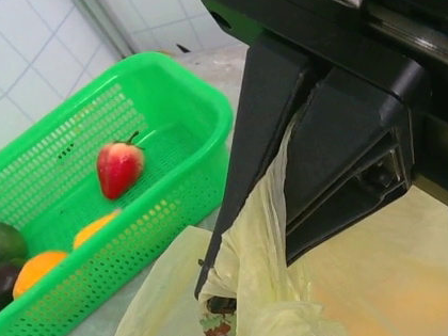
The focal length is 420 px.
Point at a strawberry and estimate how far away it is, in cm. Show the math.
Pixel: (120, 169)
Edge pixels: (120, 143), (120, 196)
Apparent size = 196 − 143 = 53 px
Real size ≈ 6.6 cm
Distance = focal length × real size ÷ apparent size = 420 × 6.6 ÷ 53 = 52.3 cm
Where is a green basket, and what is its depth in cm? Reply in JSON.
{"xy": [193, 103], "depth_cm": 47.6}
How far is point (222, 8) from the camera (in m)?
0.12
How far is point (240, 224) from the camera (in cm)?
11.5
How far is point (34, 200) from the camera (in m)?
0.55
